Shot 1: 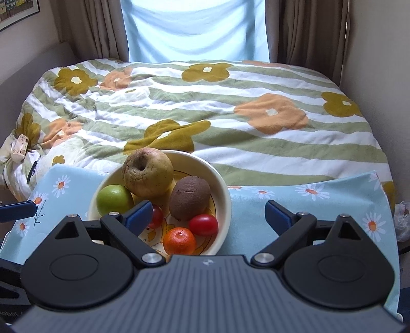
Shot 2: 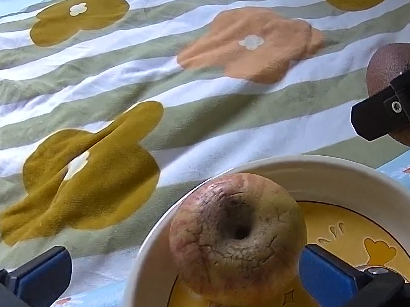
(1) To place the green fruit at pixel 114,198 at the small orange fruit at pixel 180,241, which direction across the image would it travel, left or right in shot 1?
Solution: right
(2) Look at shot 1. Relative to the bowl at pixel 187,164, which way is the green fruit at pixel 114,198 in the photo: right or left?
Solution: left
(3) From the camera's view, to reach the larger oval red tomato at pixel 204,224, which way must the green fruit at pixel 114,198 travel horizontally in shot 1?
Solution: right
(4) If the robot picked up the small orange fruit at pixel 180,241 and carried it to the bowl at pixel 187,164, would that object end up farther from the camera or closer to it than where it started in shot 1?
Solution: farther
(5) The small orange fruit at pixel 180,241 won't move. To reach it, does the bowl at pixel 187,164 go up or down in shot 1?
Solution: down
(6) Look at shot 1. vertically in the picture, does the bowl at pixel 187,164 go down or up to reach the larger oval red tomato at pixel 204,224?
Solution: down
